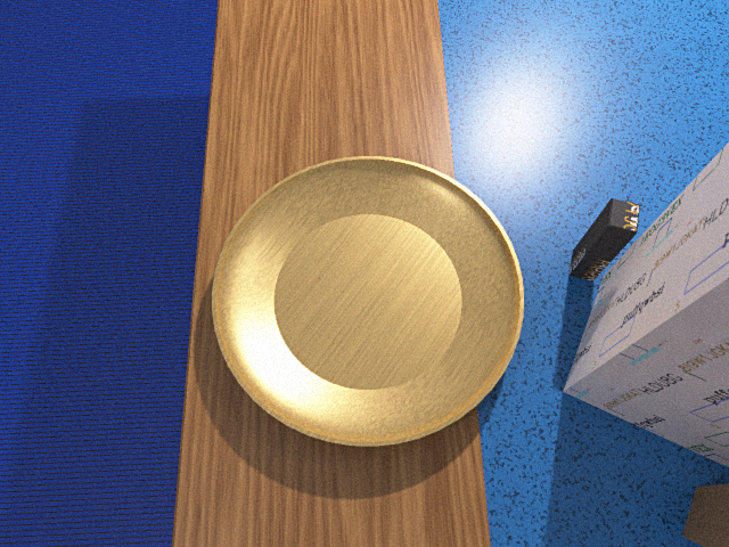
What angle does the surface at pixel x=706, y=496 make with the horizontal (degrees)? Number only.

90

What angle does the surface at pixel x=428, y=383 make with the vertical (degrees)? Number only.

69

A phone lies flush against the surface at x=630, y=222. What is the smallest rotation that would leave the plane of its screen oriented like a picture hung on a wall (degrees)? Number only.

89

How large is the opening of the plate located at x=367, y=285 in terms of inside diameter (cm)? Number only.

17.5

